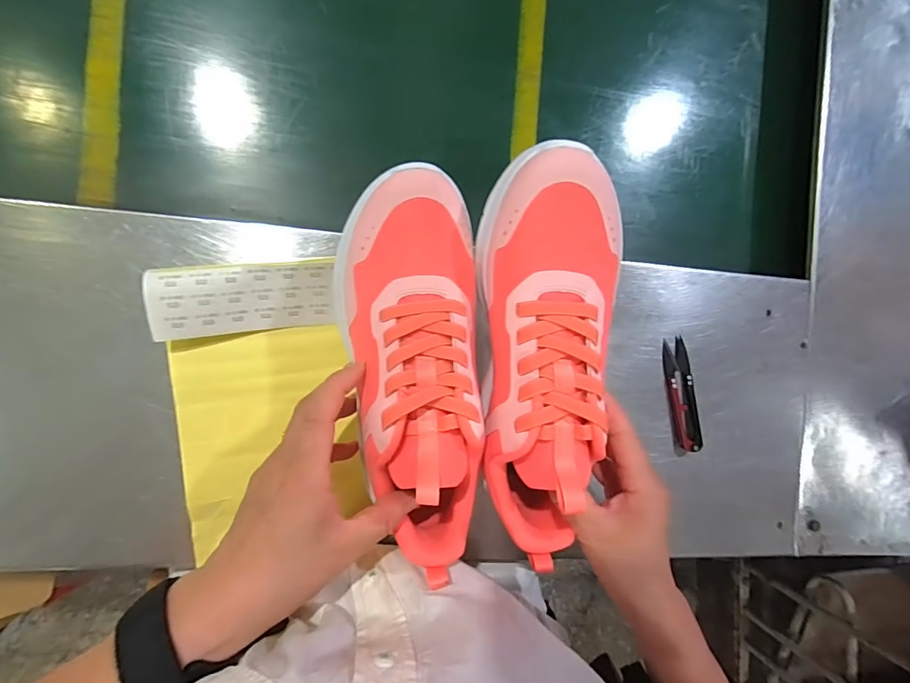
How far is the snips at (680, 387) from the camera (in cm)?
40.7
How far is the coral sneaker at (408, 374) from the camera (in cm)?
27.9
